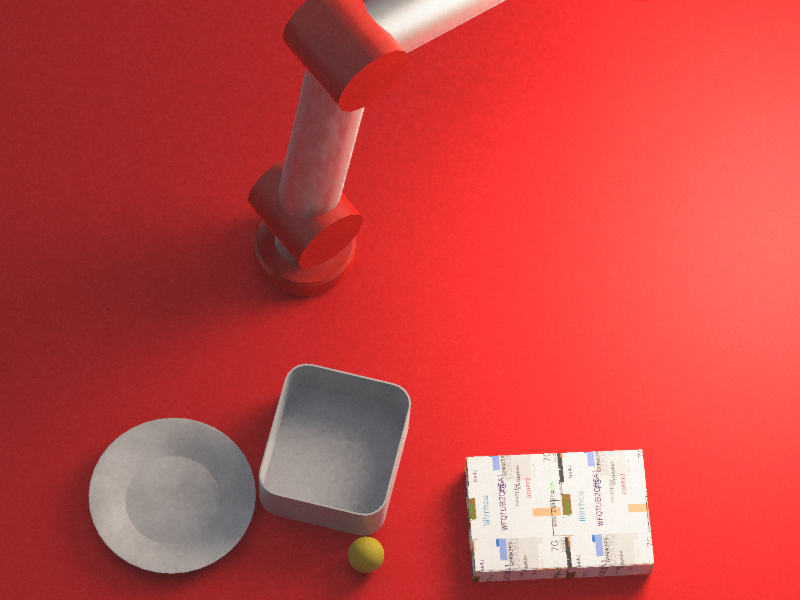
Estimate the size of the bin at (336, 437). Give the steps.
Actual span: about 18.6 cm
Edges: (315, 524), (352, 374)
Span in pixels = sqrt((352 - 315)^2 + (524 - 374)^2) = 154 px
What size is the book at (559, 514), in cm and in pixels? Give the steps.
Actual span: about 21.5 cm
Edges: (468, 519), (648, 511)
Span in pixels = sqrt((648 - 468)^2 + (519 - 511)^2) = 180 px
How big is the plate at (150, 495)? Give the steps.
Actual span: about 19.7 cm
Edges: (89, 495), (255, 495)
Span in pixels = 255 - 89 = 166 px
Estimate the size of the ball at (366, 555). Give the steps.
Actual span: about 4.1 cm
Edges: (366, 537), (366, 572)
Span in pixels = 572 - 537 = 35 px
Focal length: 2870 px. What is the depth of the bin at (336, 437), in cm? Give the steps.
Depth = focal length * actual span / span in pixels = 2870 * 18.6 / 154 = 346.6 cm
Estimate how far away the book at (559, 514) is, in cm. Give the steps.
Depth = focal length * actual span / span in pixels = 2870 * 21.5 / 180 = 342.8 cm
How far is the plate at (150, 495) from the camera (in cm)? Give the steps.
Depth = focal length * actual span / span in pixels = 2870 * 19.7 / 166 = 340.6 cm
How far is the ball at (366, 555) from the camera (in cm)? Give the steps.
Depth = focal length * actual span / span in pixels = 2870 * 4.1 / 35 = 336.2 cm
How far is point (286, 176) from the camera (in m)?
3.39
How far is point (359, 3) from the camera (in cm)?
318.0
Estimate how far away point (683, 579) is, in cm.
342.0
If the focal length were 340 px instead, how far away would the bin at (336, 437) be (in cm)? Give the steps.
Depth = focal length * actual span / span in pixels = 340 * 18.6 / 154 = 41.1 cm
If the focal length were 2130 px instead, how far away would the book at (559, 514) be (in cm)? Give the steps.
Depth = focal length * actual span / span in pixels = 2130 * 21.5 / 180 = 254.4 cm
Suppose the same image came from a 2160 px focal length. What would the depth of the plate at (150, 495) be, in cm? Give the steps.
Depth = focal length * actual span / span in pixels = 2160 * 19.7 / 166 = 256.3 cm
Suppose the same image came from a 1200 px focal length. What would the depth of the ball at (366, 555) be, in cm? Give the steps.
Depth = focal length * actual span / span in pixels = 1200 * 4.1 / 35 = 140.6 cm
